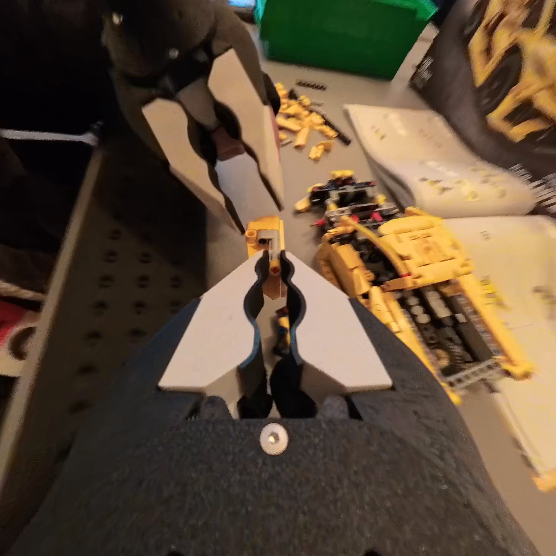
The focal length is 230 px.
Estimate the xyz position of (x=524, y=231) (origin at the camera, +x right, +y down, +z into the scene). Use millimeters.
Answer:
(300, -56, 284)

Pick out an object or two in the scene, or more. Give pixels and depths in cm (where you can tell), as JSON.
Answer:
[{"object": "thin grey pin", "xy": [274, 251]}, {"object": "open booklet", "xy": [427, 156], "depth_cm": 36.9}, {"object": "half-built yellow car", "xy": [400, 286], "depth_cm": 17.9}]

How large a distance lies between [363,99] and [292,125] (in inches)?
7.58

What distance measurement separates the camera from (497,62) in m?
0.354

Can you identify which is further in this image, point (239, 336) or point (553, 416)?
point (553, 416)

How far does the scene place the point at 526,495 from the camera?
0.181m

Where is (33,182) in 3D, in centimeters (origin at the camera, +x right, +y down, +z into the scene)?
(-24.5, -9.5, 23.4)

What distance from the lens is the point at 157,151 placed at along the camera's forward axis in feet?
0.504

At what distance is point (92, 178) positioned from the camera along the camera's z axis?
0.803ft

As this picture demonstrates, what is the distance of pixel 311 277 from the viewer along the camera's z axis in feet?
0.354

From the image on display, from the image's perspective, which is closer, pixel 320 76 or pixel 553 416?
pixel 553 416

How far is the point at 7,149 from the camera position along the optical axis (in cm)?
21.3

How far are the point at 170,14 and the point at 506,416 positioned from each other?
0.396 metres

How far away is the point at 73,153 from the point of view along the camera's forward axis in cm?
31.0

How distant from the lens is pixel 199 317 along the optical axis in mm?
86

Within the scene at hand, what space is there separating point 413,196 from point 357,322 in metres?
0.260

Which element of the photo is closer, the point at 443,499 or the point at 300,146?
the point at 443,499

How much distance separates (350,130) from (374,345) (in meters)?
0.406
